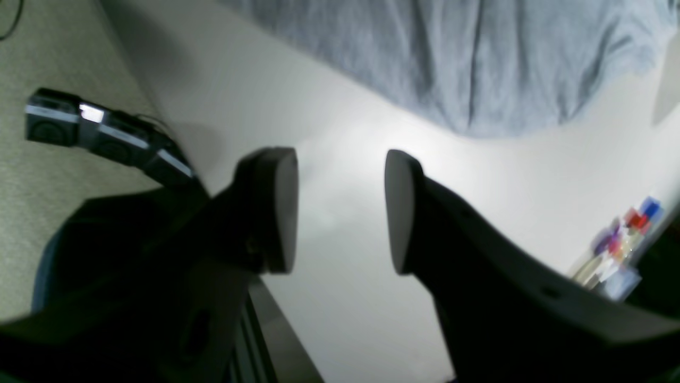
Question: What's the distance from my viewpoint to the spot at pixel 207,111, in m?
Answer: roughly 0.13 m

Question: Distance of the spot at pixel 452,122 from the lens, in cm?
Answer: roughly 20 cm

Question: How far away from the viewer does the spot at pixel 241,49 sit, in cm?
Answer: roughly 12 cm

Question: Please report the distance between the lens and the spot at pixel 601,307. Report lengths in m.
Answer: roughly 0.05 m

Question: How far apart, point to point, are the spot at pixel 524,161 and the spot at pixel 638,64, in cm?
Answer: roughly 17 cm

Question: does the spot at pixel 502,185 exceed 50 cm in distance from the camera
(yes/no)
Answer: no

